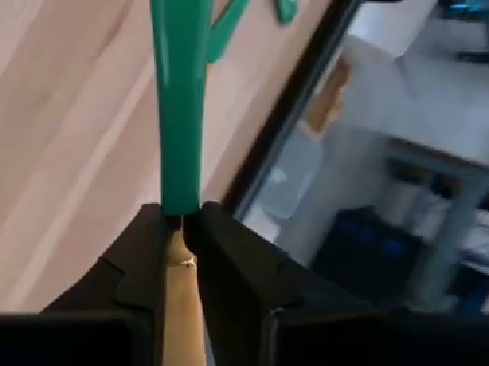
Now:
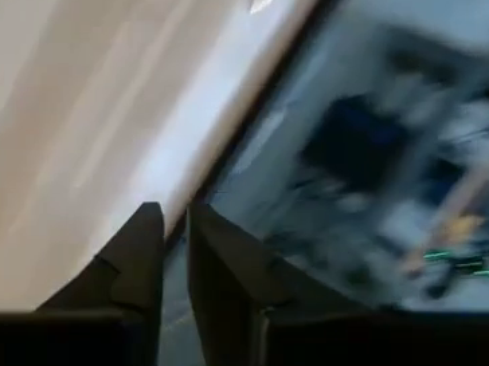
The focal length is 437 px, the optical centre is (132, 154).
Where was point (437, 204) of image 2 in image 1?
hidden
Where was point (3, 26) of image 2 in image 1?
out of view
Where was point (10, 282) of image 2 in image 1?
out of view
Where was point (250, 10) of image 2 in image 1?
hidden
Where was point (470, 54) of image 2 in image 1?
[468, 164]
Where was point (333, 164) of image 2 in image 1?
[346, 281]
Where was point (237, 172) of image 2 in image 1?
hidden
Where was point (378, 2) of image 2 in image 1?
[367, 118]
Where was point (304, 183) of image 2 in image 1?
hidden
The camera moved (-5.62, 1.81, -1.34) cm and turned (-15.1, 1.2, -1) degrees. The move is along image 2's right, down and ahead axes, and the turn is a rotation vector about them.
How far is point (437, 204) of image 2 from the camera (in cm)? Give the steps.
Same point in image 1: hidden, so can't triangulate
Estimated depth: about 264.0 cm
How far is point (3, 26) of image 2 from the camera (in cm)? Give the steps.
Same point in image 1: out of view, so can't triangulate
Estimated depth: about 22.9 cm
